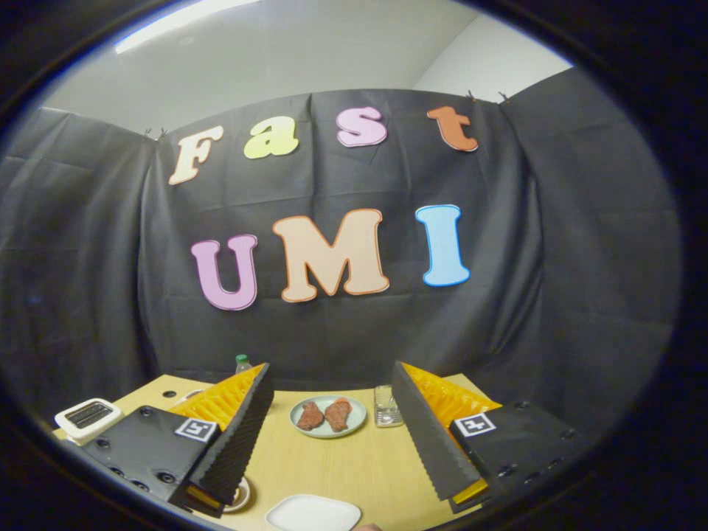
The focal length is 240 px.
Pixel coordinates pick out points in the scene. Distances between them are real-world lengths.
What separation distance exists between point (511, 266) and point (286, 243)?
2.659 feet

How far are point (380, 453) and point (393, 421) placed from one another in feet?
0.338

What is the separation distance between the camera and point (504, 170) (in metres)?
0.756

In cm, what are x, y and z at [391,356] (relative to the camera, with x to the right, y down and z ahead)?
(13.4, 35.4, 76.5)

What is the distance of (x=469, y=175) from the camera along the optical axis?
2.568 feet

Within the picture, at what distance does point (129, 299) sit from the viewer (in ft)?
2.378

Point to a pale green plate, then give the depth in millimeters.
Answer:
(355, 422), 486 millimeters

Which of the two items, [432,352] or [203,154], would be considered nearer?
[432,352]

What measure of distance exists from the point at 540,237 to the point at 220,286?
4.076 ft

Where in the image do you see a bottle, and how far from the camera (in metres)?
[243, 363], 0.514 metres

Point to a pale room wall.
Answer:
(315, 51)

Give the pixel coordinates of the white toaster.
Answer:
(88, 419)

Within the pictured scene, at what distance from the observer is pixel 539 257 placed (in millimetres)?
731

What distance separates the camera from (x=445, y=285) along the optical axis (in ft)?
2.527

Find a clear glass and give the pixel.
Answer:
[386,407]

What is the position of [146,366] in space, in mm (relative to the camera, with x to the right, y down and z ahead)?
(-965, 536, 715)

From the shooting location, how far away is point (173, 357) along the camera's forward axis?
77.1 centimetres

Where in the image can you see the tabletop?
[330,464]

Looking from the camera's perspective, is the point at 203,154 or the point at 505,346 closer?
the point at 505,346

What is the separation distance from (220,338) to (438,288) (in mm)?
827

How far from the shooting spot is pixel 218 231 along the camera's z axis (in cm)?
80.7

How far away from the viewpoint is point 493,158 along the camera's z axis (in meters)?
0.770
